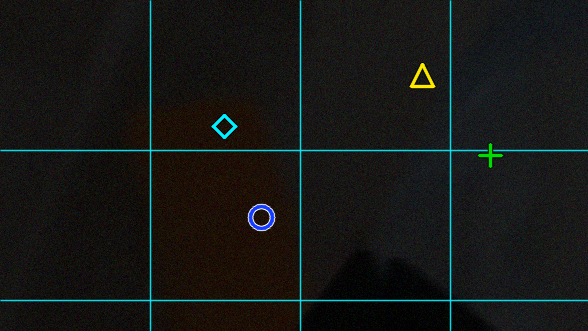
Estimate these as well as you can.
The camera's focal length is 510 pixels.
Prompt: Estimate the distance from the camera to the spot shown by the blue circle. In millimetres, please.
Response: About 204 mm

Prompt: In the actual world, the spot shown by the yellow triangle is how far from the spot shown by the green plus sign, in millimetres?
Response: About 56 mm

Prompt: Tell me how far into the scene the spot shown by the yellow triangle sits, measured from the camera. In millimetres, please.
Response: About 266 mm

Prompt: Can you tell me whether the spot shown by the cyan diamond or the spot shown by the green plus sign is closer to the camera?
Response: The spot shown by the cyan diamond

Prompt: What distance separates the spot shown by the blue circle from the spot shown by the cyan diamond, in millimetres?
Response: About 42 mm

